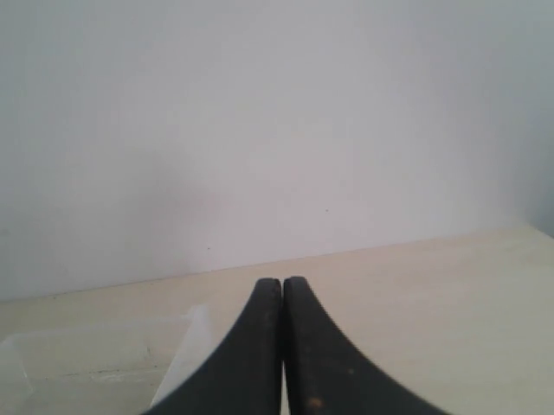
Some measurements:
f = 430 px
Tell me the distance from the camera to the surface at (x=95, y=247). Measure in m. Answer in JSON. Answer: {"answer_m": 0.717}
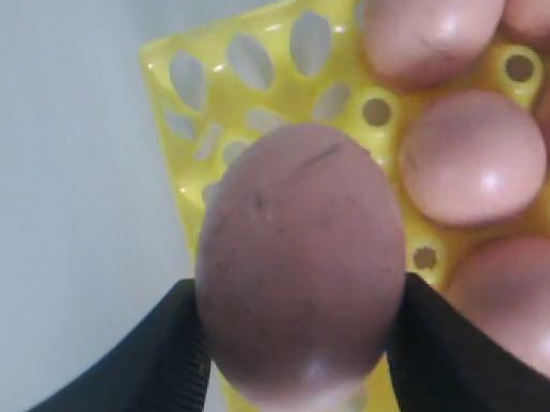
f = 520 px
Tell me the distance from the camera to the brown egg at (x=301, y=266). Measure in m. Answer in JSON. Answer: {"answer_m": 0.095}
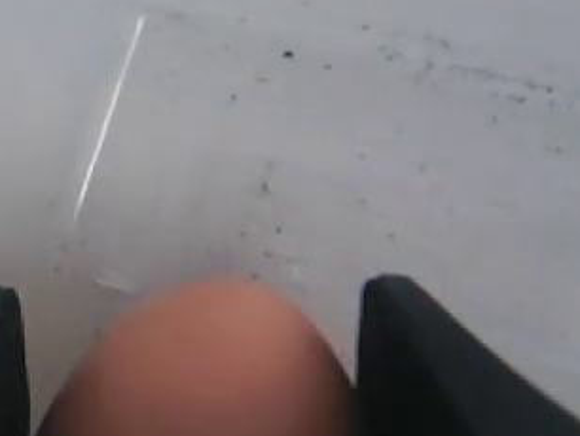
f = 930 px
Tell me the distance from the camera to the surface at (x=527, y=199). Measure in m. Answer in JSON. Answer: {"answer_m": 0.144}
